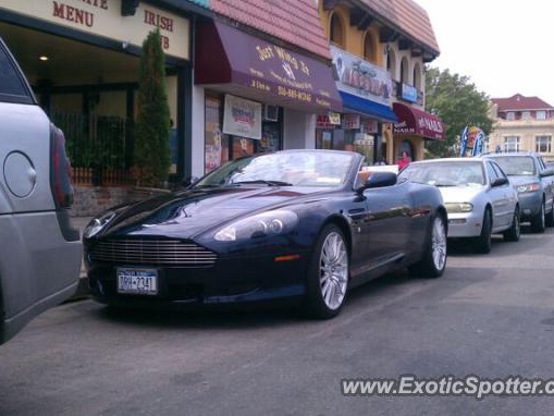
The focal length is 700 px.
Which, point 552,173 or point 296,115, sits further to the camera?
point 296,115

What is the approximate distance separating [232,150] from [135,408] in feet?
43.4

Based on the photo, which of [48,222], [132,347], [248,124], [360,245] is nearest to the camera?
[48,222]

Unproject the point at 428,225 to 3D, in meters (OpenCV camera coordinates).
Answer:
(1.71, 0.20, 8.00)

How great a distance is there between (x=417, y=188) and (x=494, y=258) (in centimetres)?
280

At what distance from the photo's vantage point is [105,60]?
46.0ft

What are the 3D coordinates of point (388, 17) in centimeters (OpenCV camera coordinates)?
(375, -643, 2386)

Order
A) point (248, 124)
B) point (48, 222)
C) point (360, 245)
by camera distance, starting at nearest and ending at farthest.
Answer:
point (48, 222), point (360, 245), point (248, 124)

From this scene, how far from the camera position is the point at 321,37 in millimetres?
18920

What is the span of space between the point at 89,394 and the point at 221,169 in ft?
12.4

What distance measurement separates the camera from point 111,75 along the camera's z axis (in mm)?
15404

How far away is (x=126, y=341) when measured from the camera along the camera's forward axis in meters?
4.96

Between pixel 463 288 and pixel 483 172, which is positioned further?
pixel 483 172

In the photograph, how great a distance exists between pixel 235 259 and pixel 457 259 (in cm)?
571

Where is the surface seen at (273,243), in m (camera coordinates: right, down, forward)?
(-0.02, 0.26, 5.25)

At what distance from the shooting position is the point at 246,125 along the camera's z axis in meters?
16.8

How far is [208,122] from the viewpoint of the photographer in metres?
15.3

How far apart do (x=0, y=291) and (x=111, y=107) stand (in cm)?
1306

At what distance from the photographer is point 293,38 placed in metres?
17.0

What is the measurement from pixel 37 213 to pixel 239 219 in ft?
7.57

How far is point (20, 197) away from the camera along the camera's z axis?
10.1 feet

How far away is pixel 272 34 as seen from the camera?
15.9 meters

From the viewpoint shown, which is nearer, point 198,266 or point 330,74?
point 198,266
